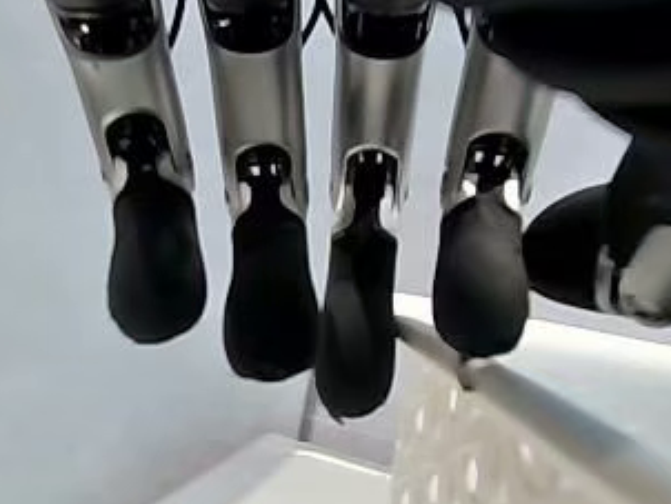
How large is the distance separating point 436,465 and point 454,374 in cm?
2.4

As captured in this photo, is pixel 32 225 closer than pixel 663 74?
No

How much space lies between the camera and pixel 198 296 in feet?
0.407

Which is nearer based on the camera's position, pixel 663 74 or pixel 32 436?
pixel 663 74

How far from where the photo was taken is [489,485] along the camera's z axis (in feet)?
0.450

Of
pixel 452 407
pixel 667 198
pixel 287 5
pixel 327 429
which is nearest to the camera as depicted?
pixel 667 198

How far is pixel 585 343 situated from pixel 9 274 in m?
0.518

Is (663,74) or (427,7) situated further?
(427,7)

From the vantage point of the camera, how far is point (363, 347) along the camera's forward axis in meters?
0.136

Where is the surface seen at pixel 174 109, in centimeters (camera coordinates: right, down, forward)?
(-2.9, -2.5, 12.3)

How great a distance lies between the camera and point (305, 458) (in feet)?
1.593

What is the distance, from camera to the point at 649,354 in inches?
8.88

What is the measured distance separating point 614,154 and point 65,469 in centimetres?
49.3

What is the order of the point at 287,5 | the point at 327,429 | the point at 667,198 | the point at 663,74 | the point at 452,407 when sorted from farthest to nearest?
the point at 327,429, the point at 452,407, the point at 287,5, the point at 667,198, the point at 663,74

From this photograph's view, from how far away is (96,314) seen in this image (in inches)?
22.62

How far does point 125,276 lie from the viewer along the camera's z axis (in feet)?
0.399

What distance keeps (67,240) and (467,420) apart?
0.510 metres

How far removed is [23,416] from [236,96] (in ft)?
1.786

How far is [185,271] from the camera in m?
0.122

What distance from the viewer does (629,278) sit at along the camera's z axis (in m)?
0.105

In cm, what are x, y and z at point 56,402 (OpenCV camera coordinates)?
(-23.3, 12.6, 57.5)

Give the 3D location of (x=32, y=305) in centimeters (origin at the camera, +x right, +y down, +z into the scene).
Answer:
(-25.8, 4.5, 58.7)

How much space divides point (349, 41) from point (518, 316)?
0.184ft
